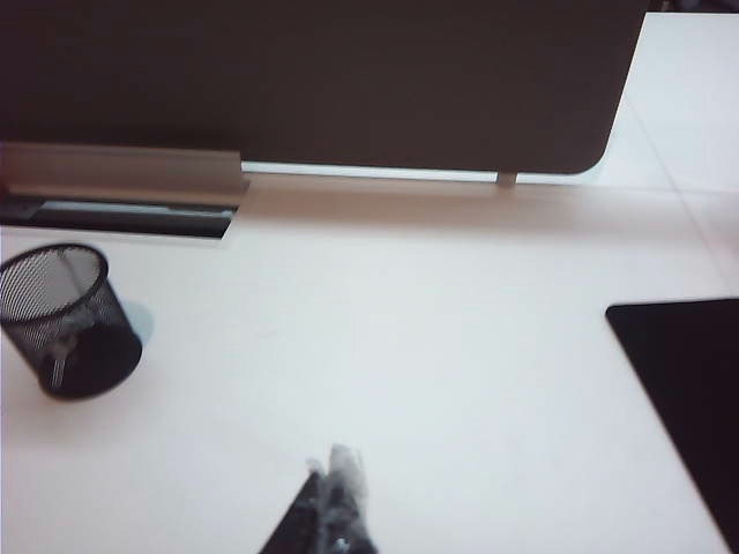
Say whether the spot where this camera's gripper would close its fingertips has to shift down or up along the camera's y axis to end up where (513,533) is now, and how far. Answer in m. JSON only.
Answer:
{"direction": "down", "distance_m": 0.132}

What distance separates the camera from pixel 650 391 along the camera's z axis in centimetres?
42.5

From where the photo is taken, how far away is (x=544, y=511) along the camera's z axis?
35.5 centimetres

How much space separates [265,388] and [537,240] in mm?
331

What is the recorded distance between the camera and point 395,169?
0.65 metres

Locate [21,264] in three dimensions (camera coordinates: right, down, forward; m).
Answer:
(-0.279, -0.008, 0.414)

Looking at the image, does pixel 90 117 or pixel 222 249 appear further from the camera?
pixel 90 117

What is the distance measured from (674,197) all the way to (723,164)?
12.2 centimetres

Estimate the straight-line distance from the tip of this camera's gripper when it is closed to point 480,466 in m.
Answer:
0.31

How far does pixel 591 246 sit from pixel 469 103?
0.20 meters

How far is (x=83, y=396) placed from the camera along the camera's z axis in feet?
1.41

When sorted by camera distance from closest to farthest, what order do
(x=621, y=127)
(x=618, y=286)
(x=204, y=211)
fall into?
(x=618, y=286)
(x=204, y=211)
(x=621, y=127)

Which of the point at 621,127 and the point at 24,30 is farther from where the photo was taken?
the point at 621,127

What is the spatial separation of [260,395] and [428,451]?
144 millimetres

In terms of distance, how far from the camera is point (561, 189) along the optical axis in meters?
0.65

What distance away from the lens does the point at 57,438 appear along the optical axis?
0.40 meters

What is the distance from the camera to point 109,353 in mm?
434

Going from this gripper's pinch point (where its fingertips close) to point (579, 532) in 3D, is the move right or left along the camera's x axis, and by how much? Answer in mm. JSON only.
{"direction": "right", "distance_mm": 142}

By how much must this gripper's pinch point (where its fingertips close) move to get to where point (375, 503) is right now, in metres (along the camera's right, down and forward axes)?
(0.009, 0.120, 0.266)

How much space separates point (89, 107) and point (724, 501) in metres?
0.74

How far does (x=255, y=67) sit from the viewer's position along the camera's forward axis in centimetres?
57.4

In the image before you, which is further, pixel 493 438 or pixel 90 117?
pixel 90 117

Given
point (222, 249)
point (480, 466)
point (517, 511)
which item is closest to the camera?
point (517, 511)

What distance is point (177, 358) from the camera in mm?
461

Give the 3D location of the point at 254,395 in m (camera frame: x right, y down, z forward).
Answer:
(-0.100, 0.098, 0.430)

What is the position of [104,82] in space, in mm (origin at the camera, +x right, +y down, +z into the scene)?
(-313, -222, 609)

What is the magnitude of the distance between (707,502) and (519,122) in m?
0.40
